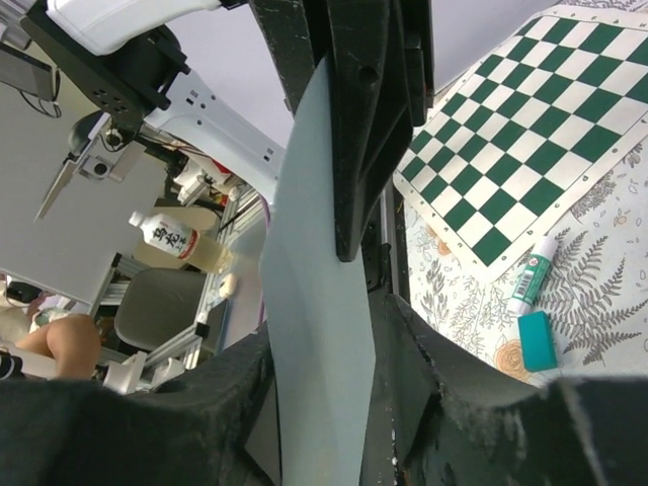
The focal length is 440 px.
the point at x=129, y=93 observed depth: 432mm.
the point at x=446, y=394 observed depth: 64mm.
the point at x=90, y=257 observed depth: 2290mm.
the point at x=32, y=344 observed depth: 959mm.
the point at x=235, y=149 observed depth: 502mm.
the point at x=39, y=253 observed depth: 2121mm.
